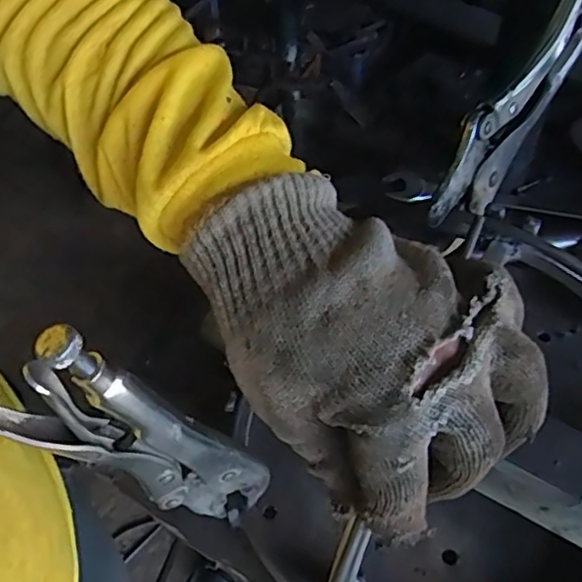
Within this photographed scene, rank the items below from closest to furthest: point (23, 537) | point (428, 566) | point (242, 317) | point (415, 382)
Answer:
point (415, 382), point (242, 317), point (23, 537), point (428, 566)

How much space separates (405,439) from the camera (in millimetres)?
217

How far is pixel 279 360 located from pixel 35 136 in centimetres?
135.9

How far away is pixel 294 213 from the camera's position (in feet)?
0.773

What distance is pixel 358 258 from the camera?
226 millimetres

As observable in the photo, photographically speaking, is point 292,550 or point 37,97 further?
point 292,550

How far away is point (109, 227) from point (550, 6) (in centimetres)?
119.6

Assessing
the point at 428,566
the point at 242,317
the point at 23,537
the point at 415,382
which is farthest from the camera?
the point at 428,566

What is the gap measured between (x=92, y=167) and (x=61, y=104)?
0.101 ft

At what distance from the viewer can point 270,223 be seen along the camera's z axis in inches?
9.12

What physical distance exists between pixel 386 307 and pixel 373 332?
0.012 meters

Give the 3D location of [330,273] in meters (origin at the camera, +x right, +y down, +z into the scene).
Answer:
(0.014, -0.007, 0.222)

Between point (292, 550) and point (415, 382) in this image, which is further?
point (292, 550)

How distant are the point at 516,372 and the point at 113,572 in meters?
0.505

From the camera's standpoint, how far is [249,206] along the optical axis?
0.231 metres

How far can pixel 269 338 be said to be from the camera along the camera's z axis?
0.224 meters

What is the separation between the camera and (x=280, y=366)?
0.225m

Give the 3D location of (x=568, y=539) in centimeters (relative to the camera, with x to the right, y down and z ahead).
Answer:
(13.5, 12.0, 30.9)

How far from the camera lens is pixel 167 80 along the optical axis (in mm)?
248

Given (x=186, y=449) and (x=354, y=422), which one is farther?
(x=186, y=449)

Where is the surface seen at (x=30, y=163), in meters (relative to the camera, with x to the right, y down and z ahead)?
(-0.599, -0.295, 1.386)

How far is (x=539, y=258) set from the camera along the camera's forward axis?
302 millimetres

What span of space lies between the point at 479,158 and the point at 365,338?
6.34 inches
